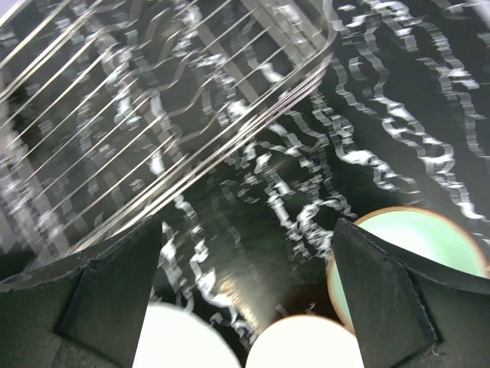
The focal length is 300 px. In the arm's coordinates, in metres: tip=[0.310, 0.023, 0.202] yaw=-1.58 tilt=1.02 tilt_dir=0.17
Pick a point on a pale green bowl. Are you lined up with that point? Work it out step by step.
Pale green bowl: pixel (419, 230)
Spot straight below the gripper: (296, 224)
Gap right in the picture ≈ 0.110 m
Gap up in the picture ≈ -0.006 m
Picture right, in the arm's axes = (cos(yaw), sin(yaw)) = (cos(-1.58), sin(-1.58)) = (-0.009, -1.000)
Picture up, in the arm's axes = (-sin(yaw), cos(yaw)) = (1.000, -0.009)
Move = gap right × picture right + gap up × picture up = 0.110 × (-0.009, -1.000) + (-0.006) × (1.000, -0.009) = (-0.007, -0.110) m
Target = tip + move = (0.310, 0.023) + (-0.007, -0.110) = (0.303, -0.087) m
Distance to move = √((-0.007)² + (-0.110)²) = 0.110 m
Lined up (within 0.02 m)? 0.110 ≥ 0.02, so no
